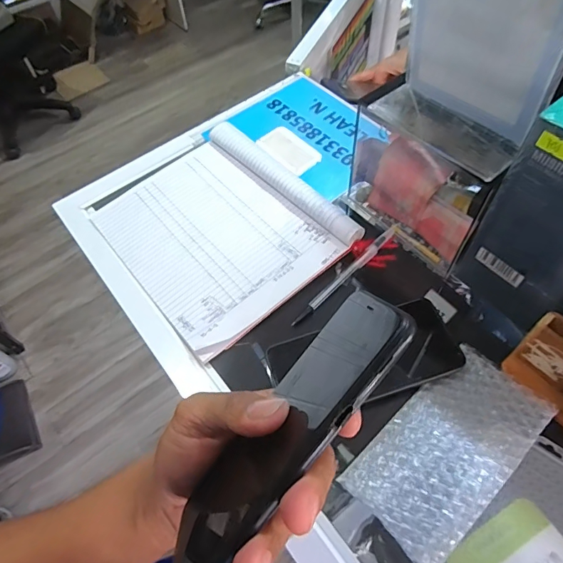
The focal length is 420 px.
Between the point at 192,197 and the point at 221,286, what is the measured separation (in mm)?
132

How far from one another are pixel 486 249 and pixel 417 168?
0.097m

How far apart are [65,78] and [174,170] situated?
7.775ft

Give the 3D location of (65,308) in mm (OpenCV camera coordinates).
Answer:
(-832, 103, 1622)

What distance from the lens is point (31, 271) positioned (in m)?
1.713

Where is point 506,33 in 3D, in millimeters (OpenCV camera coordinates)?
(154, -170, 289)

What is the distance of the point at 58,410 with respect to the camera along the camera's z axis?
1.410 m

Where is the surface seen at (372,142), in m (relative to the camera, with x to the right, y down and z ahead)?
(0.094, -0.144, 0.438)

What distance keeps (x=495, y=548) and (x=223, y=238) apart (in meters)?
0.374

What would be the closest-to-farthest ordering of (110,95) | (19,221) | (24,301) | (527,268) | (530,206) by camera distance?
(530,206)
(527,268)
(24,301)
(19,221)
(110,95)

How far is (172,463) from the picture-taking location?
230mm

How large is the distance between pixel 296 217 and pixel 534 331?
0.260 metres

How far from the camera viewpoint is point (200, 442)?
0.228 meters

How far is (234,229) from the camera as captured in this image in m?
0.485

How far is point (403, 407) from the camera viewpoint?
37.3 centimetres

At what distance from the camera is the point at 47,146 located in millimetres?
2117

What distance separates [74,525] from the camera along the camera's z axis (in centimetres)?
27.1

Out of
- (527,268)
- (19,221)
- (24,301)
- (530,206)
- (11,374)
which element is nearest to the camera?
(530,206)

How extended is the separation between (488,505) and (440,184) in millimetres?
269

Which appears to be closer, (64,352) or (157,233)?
(157,233)

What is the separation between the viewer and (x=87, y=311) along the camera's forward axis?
1.618 m
